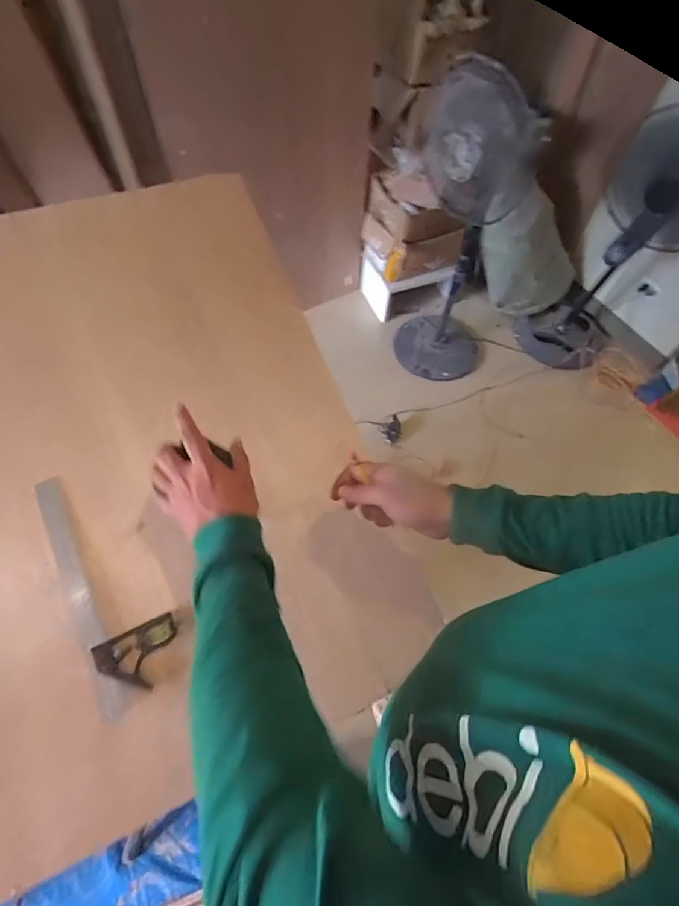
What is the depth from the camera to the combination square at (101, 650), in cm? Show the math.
Edges: (53, 477), (129, 707)
Real span across the view: about 29.8 cm
Span in pixels = sqrt((129 - 53)^2 + (707 - 477)^2) = 242 px
Focal length: about 440 px
Distance = focal length * real span / span in pixels = 440 * 29.8 / 242 = 54.2 cm
